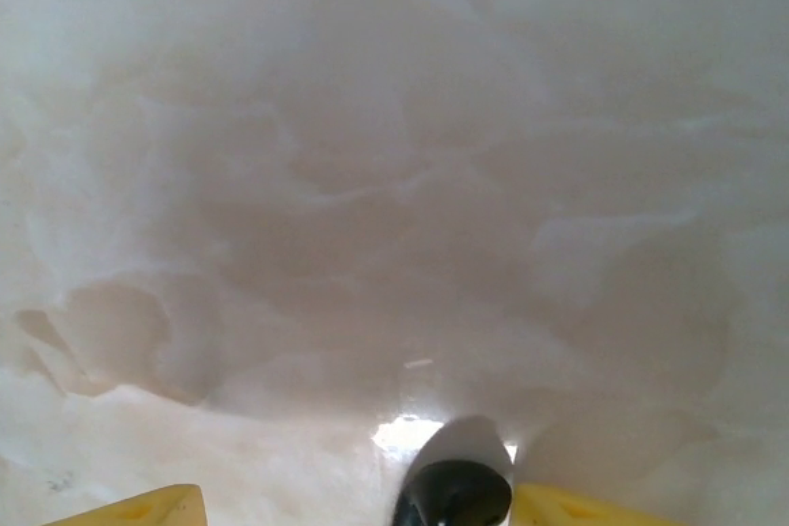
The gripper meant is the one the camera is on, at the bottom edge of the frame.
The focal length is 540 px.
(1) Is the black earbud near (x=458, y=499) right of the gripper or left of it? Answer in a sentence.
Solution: To line up with the black earbud near (x=458, y=499), the gripper must shift right.
